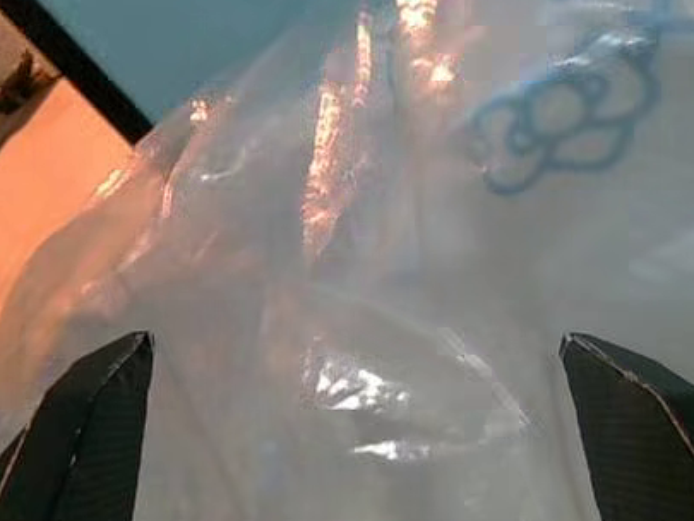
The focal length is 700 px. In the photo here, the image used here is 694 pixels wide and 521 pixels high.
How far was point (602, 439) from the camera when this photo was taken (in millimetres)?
101

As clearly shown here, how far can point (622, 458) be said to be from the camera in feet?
0.31

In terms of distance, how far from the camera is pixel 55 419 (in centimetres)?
7.8

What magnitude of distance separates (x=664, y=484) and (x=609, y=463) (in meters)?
0.01

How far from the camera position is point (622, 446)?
0.309 feet

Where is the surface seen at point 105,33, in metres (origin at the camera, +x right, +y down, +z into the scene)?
(-0.136, -0.128, 0.383)

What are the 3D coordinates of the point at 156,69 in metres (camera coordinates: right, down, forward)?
(-0.109, -0.109, 0.390)

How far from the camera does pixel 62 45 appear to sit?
0.38 metres

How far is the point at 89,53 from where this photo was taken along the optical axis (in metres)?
0.39

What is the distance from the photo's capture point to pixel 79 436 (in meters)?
0.08

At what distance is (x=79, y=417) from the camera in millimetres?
79

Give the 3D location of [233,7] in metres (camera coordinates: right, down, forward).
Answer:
(-0.059, -0.132, 0.360)

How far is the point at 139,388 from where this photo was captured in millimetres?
101
